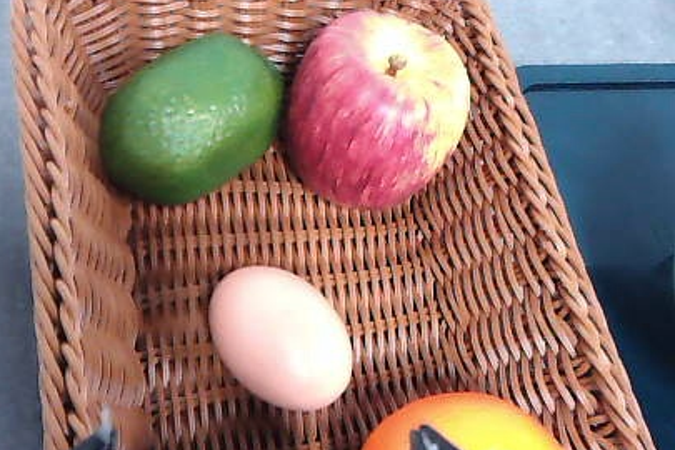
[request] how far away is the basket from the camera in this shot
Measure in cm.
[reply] 25.0
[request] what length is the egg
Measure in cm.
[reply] 6.0
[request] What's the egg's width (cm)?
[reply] 4.3
